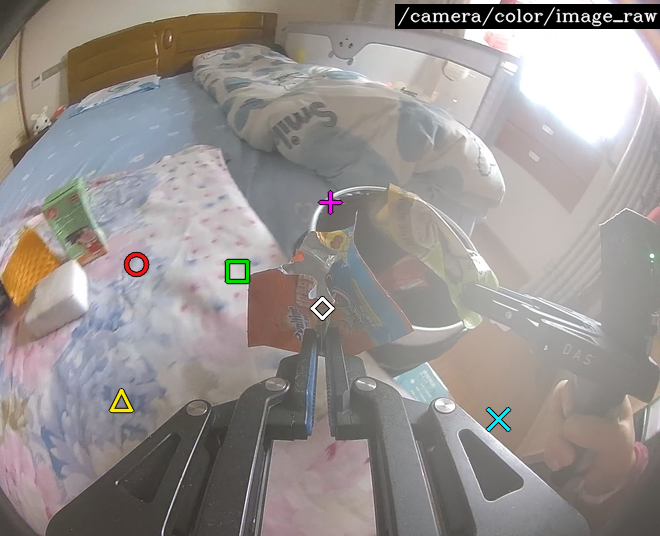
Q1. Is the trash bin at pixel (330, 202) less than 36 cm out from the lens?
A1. Yes.

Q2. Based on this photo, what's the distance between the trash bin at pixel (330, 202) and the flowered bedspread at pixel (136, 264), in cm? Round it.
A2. Approx. 21 cm.

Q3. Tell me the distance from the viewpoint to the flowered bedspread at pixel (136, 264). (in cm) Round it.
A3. Approx. 20 cm.

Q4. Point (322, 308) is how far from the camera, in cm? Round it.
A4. Approx. 11 cm.

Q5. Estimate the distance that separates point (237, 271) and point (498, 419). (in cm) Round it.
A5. Approx. 115 cm.

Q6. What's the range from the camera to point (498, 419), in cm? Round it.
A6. Approx. 73 cm.

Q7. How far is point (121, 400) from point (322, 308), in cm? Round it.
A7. Approx. 16 cm.

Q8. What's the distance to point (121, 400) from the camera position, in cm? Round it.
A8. Approx. 12 cm.

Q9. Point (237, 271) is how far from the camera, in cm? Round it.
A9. Approx. 21 cm.

